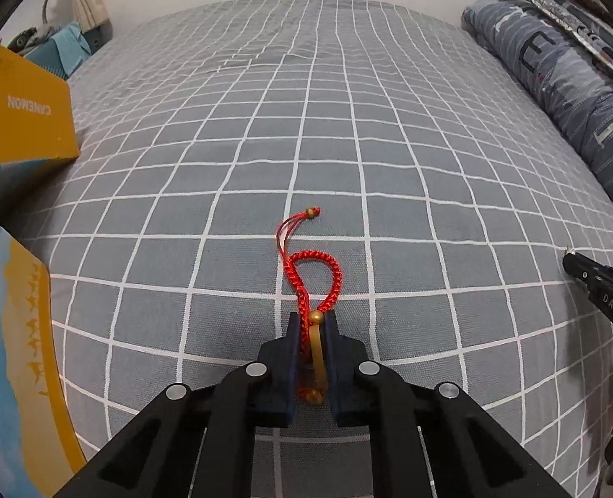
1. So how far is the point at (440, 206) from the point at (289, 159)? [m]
Looks like 0.122 meters.
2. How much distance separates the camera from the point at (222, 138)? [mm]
214 millimeters from the camera.
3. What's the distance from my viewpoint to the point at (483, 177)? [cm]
Its depth is about 20.1 centimeters.
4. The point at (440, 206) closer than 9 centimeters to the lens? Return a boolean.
False
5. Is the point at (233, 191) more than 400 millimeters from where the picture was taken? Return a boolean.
False
